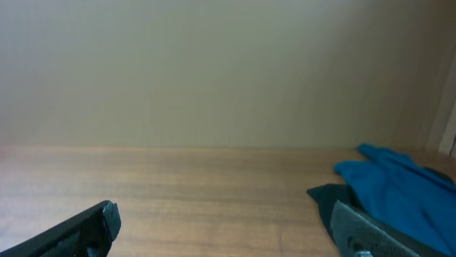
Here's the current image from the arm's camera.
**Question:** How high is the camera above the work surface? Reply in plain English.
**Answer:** The camera is 11.0 inches above the work surface.

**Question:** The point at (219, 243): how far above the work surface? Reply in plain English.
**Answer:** Relative to the work surface, the height of the point at (219, 243) is 0.0 inches.

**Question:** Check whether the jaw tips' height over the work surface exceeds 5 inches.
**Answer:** Yes.

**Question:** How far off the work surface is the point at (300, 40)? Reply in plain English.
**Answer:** The point at (300, 40) is 11.1 inches above the work surface.

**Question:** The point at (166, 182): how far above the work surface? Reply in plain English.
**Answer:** Relative to the work surface, the height of the point at (166, 182) is 0.0 inches.

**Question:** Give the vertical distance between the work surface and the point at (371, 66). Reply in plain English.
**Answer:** The point at (371, 66) is 8.6 inches above the work surface.

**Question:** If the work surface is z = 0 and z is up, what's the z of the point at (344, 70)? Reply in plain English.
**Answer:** The point at (344, 70) is 8.3 inches above the work surface.

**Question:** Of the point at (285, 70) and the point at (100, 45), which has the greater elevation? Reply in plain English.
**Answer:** The one that's higher is the point at (100, 45).

